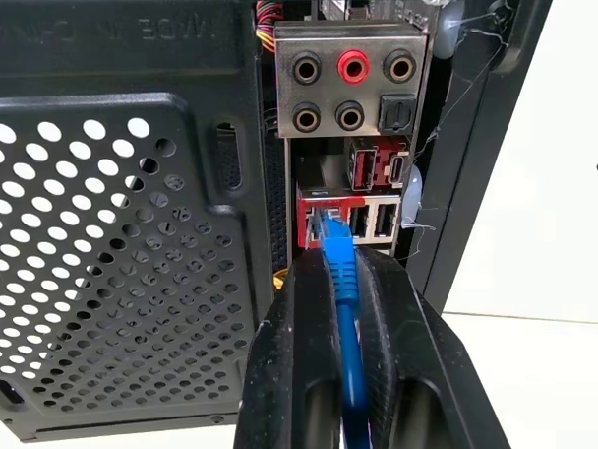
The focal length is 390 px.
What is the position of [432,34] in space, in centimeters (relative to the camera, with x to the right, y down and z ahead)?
(3.4, -4.9, 9.9)

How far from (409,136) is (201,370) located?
0.430 feet

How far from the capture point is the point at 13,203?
11.1 centimetres

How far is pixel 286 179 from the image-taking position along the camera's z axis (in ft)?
0.41

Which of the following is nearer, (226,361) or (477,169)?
(477,169)

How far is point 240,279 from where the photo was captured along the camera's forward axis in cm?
14.0

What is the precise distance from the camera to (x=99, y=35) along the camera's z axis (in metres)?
0.09

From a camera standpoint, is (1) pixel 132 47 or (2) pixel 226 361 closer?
(1) pixel 132 47

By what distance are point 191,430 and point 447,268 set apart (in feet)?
0.49

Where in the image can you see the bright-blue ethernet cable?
(342, 275)

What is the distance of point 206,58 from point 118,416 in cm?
17.3

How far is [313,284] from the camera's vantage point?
0.08 meters

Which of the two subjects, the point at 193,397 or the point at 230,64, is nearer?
the point at 230,64

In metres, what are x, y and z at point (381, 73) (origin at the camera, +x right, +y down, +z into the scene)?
(0.022, -0.041, 0.105)

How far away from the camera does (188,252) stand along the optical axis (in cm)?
13.1

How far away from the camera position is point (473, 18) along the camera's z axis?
0.304 feet

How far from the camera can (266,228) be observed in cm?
12.9
